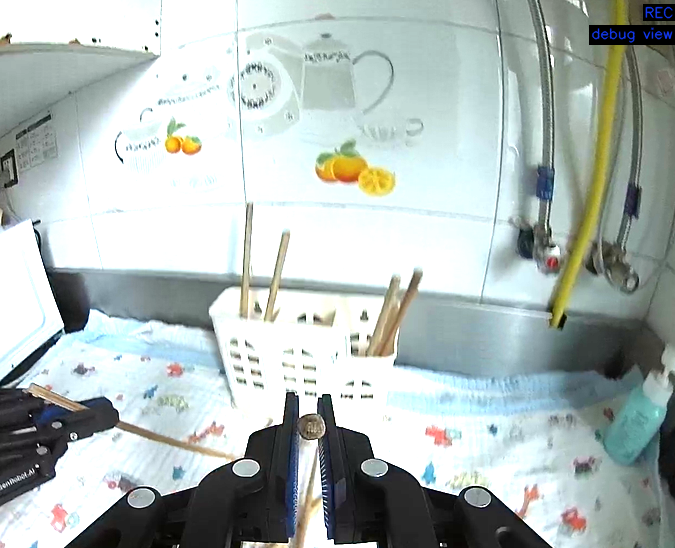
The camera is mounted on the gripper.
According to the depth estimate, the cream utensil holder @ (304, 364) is 32.9 cm from the camera.
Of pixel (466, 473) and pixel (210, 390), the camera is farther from pixel (210, 390).
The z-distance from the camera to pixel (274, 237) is 46.0 cm.
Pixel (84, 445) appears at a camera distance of 29.0 cm.
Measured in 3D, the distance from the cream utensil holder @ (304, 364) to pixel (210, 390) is 17.4 cm.
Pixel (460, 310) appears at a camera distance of 42.3 cm.
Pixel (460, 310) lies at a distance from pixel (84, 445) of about 52.1 cm.
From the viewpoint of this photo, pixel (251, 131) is 40.5 cm away.
